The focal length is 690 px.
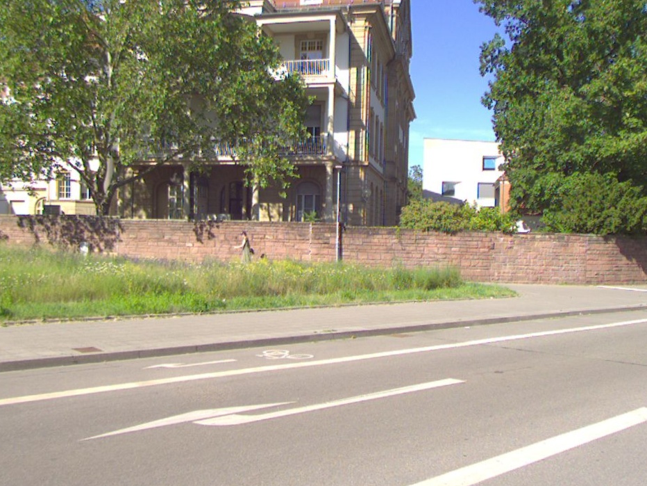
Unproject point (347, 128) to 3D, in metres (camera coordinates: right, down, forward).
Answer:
(1.41, -6.79, 42.77)

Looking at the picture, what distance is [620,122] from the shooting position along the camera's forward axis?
114ft

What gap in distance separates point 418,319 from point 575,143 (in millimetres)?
23969

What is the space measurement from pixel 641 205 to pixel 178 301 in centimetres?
2536

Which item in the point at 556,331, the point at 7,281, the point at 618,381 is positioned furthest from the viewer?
the point at 556,331

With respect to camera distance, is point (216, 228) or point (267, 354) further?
point (216, 228)

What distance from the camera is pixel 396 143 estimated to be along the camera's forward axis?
2133 inches

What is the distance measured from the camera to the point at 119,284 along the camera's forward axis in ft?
48.0

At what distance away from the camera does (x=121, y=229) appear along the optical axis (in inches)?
1244

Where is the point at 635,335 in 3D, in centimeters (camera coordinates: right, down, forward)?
(602, 173, 1388)

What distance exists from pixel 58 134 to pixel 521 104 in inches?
1013

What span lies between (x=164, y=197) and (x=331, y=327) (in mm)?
34660

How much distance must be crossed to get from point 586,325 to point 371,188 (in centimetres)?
3122

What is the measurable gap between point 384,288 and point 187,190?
24.0 metres

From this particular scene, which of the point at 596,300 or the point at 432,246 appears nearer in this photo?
the point at 596,300

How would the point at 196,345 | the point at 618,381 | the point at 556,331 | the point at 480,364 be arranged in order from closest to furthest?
the point at 618,381 → the point at 480,364 → the point at 196,345 → the point at 556,331

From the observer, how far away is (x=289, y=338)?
11.8 meters

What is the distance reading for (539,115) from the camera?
4060 cm

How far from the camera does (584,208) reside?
33.6 m

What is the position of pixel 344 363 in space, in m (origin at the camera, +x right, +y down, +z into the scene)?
(0.28, 1.60, 9.55)

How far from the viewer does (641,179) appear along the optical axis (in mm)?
33092

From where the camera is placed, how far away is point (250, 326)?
1238 centimetres

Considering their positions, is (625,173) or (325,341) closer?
(325,341)
